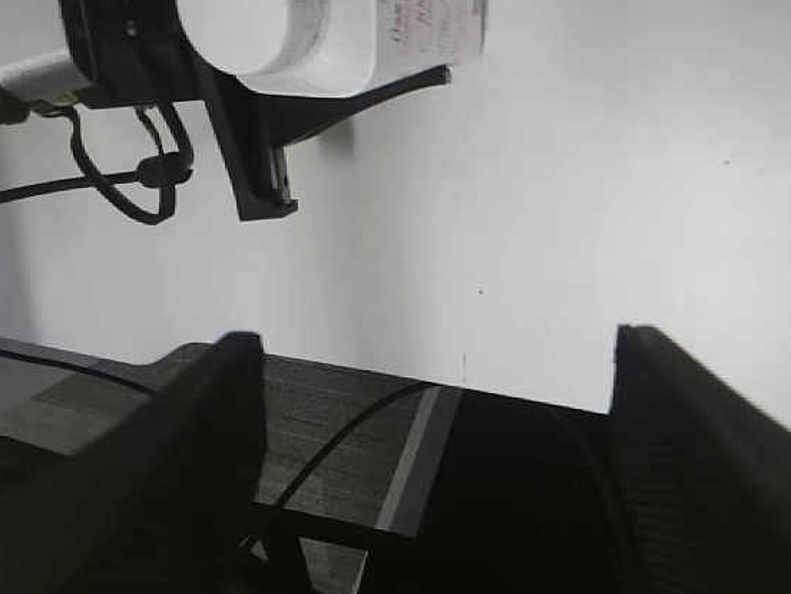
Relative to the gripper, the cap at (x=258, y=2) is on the left.
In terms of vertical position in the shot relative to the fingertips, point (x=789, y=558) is further down.
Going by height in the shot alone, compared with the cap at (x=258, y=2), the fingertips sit lower.
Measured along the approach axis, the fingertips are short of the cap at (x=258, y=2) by 98 mm.
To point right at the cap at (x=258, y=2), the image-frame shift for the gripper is up.
